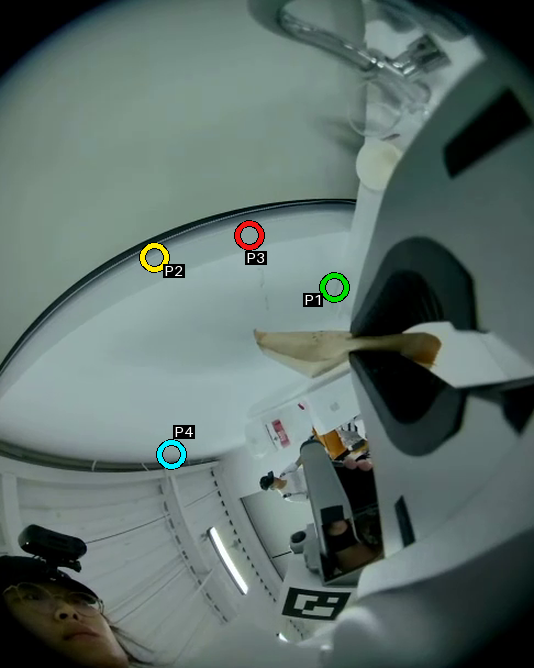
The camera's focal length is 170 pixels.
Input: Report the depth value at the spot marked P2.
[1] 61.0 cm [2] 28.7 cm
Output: [2] 28.7 cm
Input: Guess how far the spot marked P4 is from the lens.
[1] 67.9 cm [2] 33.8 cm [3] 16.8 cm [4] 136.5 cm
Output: [4] 136.5 cm
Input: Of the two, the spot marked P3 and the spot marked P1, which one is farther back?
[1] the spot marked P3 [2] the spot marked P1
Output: [2] the spot marked P1
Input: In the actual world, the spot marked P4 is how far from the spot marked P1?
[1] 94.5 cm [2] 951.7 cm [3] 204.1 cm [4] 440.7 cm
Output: [3] 204.1 cm
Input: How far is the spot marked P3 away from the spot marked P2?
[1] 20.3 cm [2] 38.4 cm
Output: [1] 20.3 cm
